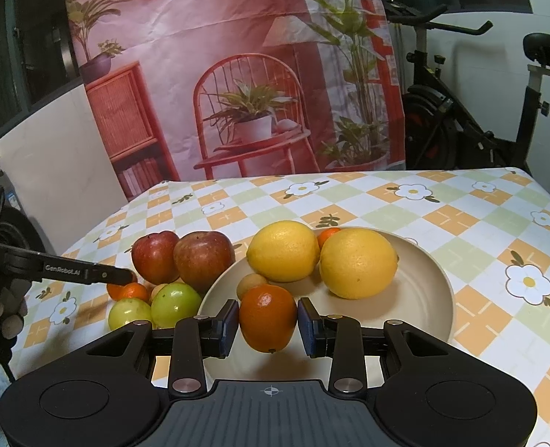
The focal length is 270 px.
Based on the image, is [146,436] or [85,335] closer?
[146,436]

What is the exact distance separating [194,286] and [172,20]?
3.053ft

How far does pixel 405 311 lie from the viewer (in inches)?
7.23

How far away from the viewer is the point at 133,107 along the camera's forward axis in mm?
785

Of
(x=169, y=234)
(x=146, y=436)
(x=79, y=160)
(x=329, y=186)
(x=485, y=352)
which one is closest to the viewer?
(x=146, y=436)

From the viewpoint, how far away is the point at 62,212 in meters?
1.062

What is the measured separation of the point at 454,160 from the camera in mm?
1071

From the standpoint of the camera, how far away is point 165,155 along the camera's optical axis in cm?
89.4

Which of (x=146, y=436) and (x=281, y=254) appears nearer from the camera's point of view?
(x=146, y=436)

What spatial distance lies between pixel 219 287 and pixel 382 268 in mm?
141

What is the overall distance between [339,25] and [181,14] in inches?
24.39

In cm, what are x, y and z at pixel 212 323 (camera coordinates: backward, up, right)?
(-10.2, -3.9, -2.5)

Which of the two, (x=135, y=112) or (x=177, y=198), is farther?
(x=135, y=112)

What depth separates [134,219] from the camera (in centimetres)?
52.7

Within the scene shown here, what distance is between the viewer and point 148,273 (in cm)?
26.5

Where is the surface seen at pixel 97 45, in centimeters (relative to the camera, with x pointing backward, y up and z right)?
(-64.0, 62.4, -59.4)

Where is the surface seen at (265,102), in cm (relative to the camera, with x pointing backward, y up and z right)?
(-94.6, 44.7, -3.3)

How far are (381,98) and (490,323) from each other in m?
1.169

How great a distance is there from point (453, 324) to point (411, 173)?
34.5 centimetres

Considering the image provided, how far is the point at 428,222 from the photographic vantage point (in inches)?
11.44

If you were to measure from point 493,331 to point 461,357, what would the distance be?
0.493 ft

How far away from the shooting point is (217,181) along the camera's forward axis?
2.002 feet

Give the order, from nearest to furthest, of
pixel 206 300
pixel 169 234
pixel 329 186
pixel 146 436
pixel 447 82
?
1. pixel 146 436
2. pixel 206 300
3. pixel 169 234
4. pixel 329 186
5. pixel 447 82
